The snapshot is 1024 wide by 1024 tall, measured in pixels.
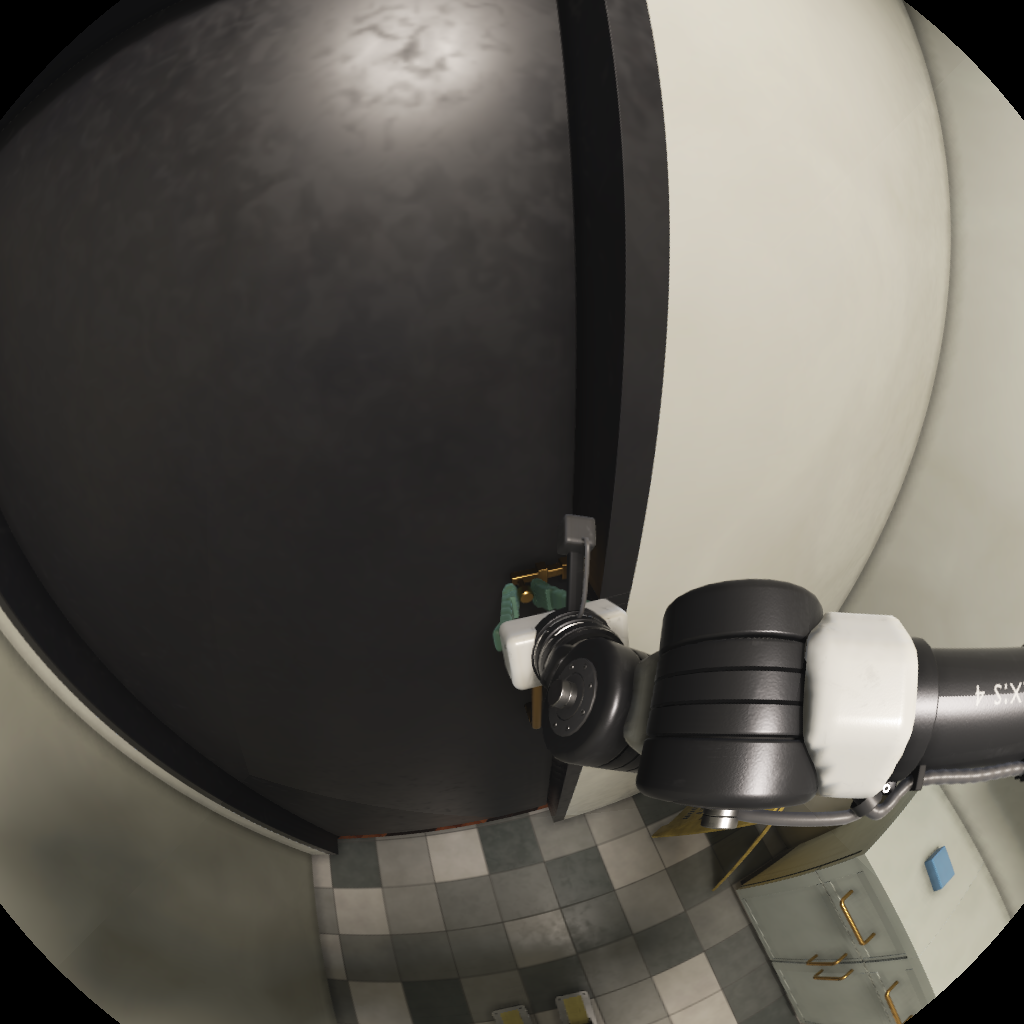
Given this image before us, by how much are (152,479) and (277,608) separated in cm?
21.8

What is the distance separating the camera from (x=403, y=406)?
0.331 meters

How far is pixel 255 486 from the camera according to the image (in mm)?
328

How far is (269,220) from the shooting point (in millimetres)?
209

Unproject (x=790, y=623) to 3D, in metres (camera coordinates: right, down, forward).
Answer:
(0.100, 0.040, 0.111)

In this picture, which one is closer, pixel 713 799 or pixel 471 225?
pixel 713 799

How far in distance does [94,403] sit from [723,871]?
77.10 inches

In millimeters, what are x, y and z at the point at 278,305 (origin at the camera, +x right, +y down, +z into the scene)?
(-195, -172, 252)

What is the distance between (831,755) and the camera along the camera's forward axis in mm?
79

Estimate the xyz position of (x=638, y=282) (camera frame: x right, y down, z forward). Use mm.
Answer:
(94, -170, 243)

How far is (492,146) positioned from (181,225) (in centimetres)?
27.6

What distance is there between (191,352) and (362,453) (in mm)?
198

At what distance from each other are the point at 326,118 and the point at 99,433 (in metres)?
0.375

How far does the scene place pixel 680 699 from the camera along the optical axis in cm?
11.9

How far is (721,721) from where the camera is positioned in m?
0.102

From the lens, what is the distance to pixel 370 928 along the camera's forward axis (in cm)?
72.0

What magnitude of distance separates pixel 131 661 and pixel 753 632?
2.610ft

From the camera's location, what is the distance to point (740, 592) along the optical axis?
0.409 ft

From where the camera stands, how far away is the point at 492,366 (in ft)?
1.092

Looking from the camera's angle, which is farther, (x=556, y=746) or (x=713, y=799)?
(x=556, y=746)

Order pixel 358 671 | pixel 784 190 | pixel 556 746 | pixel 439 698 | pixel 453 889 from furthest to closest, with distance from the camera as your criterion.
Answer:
pixel 453 889 → pixel 439 698 → pixel 358 671 → pixel 784 190 → pixel 556 746

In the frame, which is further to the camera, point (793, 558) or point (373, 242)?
point (793, 558)

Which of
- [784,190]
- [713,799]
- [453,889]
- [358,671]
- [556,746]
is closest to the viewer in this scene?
[713,799]
